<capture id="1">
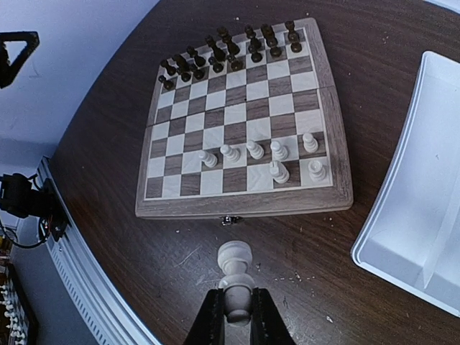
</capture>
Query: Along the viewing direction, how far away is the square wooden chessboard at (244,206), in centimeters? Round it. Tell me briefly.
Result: Estimated at 27 centimetres.
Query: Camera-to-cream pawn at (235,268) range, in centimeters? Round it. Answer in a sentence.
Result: The depth is 10 centimetres.
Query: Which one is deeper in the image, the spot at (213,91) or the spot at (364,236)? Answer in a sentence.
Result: That's the spot at (213,91).
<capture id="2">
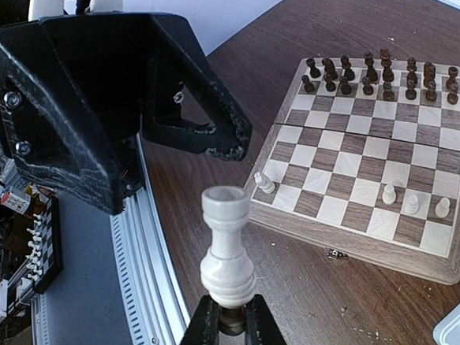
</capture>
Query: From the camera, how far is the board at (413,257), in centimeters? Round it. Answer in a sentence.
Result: The camera is 22 centimetres from the board at (413,257).
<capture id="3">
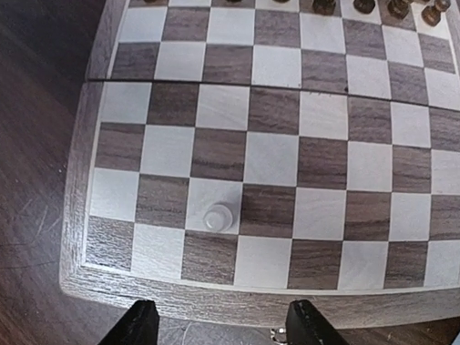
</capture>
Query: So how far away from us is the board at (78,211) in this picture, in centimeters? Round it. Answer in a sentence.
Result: That's 18 centimetres.
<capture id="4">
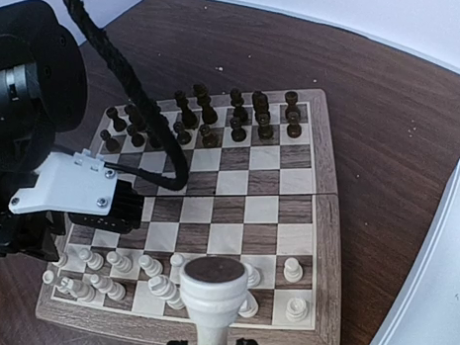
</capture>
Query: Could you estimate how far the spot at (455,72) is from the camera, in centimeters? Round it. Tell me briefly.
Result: Roughly 39 centimetres.
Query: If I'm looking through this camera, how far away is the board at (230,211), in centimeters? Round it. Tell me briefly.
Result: About 31 centimetres.
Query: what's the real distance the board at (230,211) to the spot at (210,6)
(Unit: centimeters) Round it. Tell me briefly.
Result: Around 46 centimetres.
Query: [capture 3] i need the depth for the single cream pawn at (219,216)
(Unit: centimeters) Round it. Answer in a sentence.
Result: It's roughly 17 centimetres from the lens.
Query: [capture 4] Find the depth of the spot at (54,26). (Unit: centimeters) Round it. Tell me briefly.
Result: About 14 centimetres.
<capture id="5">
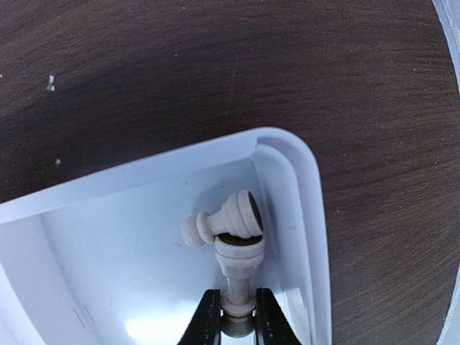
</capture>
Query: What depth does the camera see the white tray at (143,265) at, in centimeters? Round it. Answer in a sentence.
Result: I'd estimate 9 centimetres.
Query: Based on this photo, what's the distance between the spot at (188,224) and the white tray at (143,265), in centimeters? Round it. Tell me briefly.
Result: About 3 centimetres, straight-line.
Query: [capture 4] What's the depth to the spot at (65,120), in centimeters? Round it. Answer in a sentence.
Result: I'd estimate 15 centimetres.
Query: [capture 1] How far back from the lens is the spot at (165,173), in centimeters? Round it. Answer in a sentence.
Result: I'd estimate 33 centimetres.
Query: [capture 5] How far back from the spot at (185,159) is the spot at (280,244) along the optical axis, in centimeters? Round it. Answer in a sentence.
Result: My estimate is 3 centimetres.
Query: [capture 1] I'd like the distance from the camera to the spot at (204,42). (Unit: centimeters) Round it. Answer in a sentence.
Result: I'd say 42 centimetres.
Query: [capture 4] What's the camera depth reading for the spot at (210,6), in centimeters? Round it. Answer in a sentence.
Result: The spot at (210,6) sits about 60 centimetres away.
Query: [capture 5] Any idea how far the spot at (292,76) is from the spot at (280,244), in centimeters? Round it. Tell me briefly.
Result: approx 7 centimetres
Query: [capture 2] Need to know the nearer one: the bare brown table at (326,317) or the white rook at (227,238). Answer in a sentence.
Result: The white rook is closer to the camera.
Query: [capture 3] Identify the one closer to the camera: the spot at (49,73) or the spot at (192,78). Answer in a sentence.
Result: It's the spot at (192,78).
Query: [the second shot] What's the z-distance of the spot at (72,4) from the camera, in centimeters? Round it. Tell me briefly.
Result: 10 centimetres from the camera.
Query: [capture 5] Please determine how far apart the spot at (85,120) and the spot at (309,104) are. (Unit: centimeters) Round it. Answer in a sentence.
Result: They're about 9 centimetres apart.
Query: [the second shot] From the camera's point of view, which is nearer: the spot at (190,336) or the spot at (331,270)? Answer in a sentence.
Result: That would be the spot at (190,336).
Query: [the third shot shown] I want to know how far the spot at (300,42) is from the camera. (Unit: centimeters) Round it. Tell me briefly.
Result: 18 centimetres.
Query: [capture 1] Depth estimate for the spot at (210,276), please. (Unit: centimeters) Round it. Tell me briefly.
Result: Close to 29 centimetres.
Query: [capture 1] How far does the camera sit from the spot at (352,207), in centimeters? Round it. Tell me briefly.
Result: Close to 24 centimetres.
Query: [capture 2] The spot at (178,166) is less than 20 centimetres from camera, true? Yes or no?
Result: No
